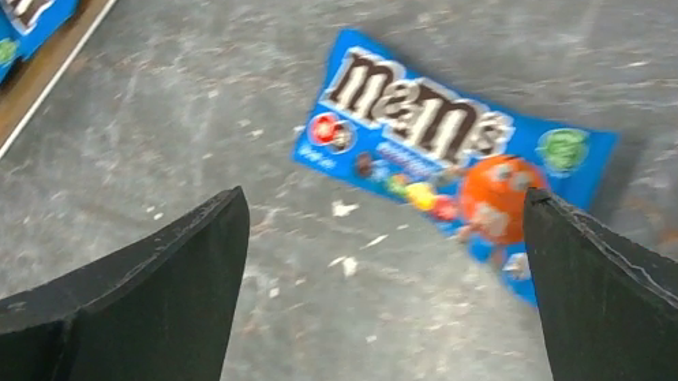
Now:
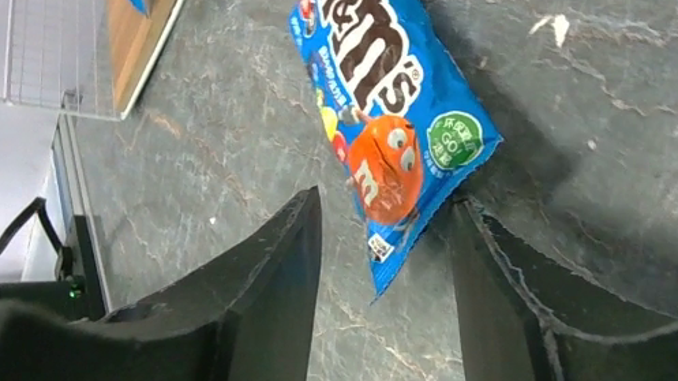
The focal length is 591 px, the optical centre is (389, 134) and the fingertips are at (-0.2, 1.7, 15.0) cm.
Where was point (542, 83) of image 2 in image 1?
[339, 299]
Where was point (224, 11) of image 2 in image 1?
[46, 198]
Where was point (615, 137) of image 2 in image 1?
[383, 335]
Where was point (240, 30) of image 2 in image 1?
[69, 219]
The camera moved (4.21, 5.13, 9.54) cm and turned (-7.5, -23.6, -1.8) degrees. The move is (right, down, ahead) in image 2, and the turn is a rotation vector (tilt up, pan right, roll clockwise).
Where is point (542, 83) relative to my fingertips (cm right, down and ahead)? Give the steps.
In image 1: (339, 299)
Lens distortion: small
With the camera's turn undone = (339, 299) rotated by (7.5, 23.6, 1.8) degrees = (584, 225)
Parallax in y = 225 - 83 = 142 px
Pixels from centre = 225 - 134 = 91 px
Depth = (focal length * move down - pixels from centre * move ahead) / parallax = (591 * 5.13 - 91 * 9.54) / 142 = (3031.83 - 868.14) / 142 = 2163.69 / 142 = 15.2 cm
Right of the camera = (x - centre x) * depth / focal length = (542 - 389) * 15.2 / 591 = 3.9 cm
Down from the camera = (y - centre y) * depth / focal length = (83 - 134) * 15.2 / 591 = -1.3 cm
From the fingertips = (right, down, depth) - fingertips = (3.9, -1.3, 15.2) - (-0.2, 1.7, 15.0) = (4.1, -3.0, 0.2) cm
Between the fingers? no
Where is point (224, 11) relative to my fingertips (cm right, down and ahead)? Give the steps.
In image 1: (46, 198)
Lens distortion: small
With the camera's turn undone = (46, 198) rotated by (7.5, 23.6, 1.8) degrees = (322, 110)
Parallax in y = 110 - 11 = 99 px
Pixels from centre = 110 - 134 = -24 px
Depth = (focal length * move down - pixels from centre * move ahead) / parallax = (591 * 5.13 - (-24) * 9.54) / 99 = (3031.83 - (-228.96)) / 99 = 3260.79 / 99 = 32.9 cm
Right of the camera = (x - centre x) * depth / focal length = (224 - 389) * 32.9 / 591 = -9.2 cm
Down from the camera = (y - centre y) * depth / focal length = (11 - 134) * 32.9 / 591 = -6.8 cm
From the fingertips = (right, down, depth) - fingertips = (-9.2, -6.8, 32.9) - (-0.2, 1.7, 15.0) = (-9.0, -8.5, 17.9) cm
Between the fingers? no
